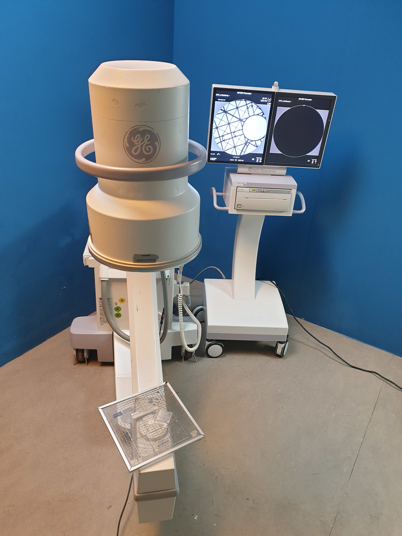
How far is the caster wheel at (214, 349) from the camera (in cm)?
277.4
